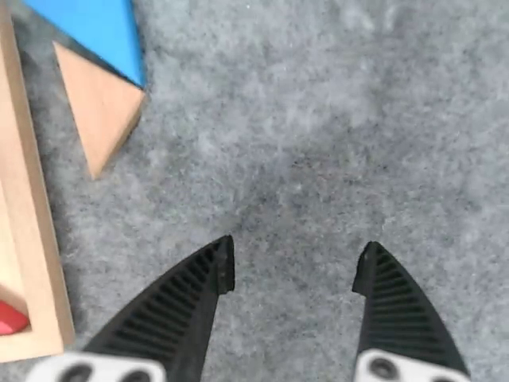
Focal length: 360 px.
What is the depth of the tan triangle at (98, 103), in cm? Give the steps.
True size ≈ 2.5 cm
Edges: (72, 111), (143, 91)
Apparent size = √((143 - 72)² + (111 - 91)²) = 74 px
Depth = focal length · true size / apparent size = 360 · 2.5 / 74 = 12.2 cm
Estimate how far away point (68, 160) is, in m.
0.132
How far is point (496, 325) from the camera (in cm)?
14.5
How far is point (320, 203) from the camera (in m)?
0.136
